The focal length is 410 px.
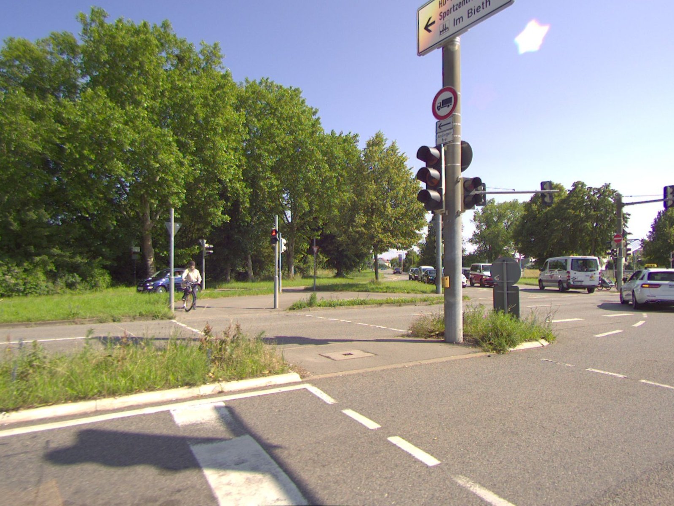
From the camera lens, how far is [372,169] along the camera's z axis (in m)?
26.8

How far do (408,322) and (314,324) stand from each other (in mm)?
2363

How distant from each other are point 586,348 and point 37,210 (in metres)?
22.5

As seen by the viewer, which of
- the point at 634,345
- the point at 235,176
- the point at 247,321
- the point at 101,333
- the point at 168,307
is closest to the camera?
the point at 634,345

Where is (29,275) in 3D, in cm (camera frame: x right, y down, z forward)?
(-1549, 111, 2001)

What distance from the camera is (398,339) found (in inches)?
306

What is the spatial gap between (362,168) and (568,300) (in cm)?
1493

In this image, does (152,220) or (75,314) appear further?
(152,220)

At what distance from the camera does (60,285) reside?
72.7 ft

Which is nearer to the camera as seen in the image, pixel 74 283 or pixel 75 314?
pixel 75 314

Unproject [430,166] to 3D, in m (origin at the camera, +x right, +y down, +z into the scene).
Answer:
(1.66, -1.49, 7.58)

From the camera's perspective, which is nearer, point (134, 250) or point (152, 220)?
point (152, 220)

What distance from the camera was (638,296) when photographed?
15043 millimetres

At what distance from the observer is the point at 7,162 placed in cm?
1879

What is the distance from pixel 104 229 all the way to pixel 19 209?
227 inches

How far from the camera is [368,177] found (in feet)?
97.0

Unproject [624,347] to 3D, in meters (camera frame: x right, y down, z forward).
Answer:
(5.06, 1.59, 7.61)

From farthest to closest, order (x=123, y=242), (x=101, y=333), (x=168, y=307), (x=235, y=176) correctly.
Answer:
1. (x=235, y=176)
2. (x=123, y=242)
3. (x=168, y=307)
4. (x=101, y=333)

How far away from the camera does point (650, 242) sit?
5979cm

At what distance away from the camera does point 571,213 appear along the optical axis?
60.6 metres

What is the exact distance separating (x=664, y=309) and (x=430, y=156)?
1151 cm

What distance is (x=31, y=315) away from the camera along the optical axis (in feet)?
35.7

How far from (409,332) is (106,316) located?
878 centimetres
